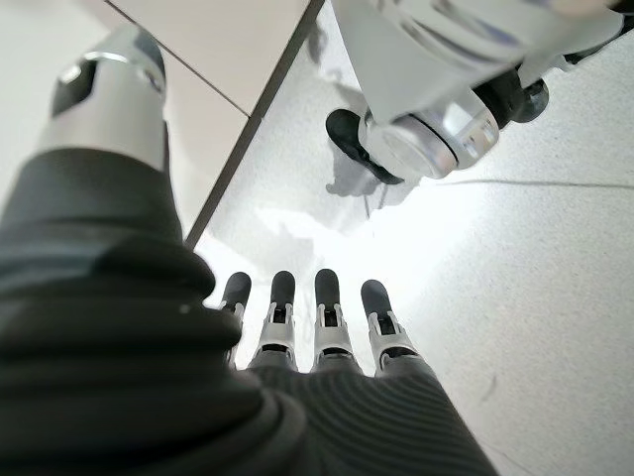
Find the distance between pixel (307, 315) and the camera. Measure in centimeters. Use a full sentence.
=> From where the picture was taken, pixel (307, 315) is about 59.5 cm away.
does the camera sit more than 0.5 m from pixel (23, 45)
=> no
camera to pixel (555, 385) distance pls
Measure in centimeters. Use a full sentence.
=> From the viewpoint of this photo, pixel (555, 385) is 57.0 cm away.
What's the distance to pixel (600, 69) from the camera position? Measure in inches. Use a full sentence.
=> The camera is separated from pixel (600, 69) by 20.5 in.
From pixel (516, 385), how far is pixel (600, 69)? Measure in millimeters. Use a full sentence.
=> Pixel (516, 385) and pixel (600, 69) sit about 562 mm from each other.
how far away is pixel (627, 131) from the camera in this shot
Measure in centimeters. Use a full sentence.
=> Looking through the camera, pixel (627, 131) is about 51.7 cm away.
